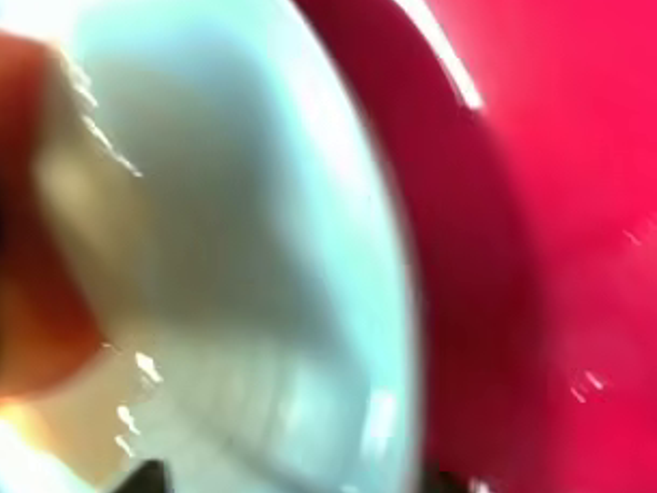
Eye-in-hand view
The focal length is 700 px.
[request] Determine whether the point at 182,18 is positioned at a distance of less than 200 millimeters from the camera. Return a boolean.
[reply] True
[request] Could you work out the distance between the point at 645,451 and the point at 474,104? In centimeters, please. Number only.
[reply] 6.0
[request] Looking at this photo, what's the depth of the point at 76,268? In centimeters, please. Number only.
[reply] 16.9
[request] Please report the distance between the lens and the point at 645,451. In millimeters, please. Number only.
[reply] 109
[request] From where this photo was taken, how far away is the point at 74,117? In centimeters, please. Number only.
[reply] 16.2
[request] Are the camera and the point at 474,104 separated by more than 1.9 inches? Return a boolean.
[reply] True
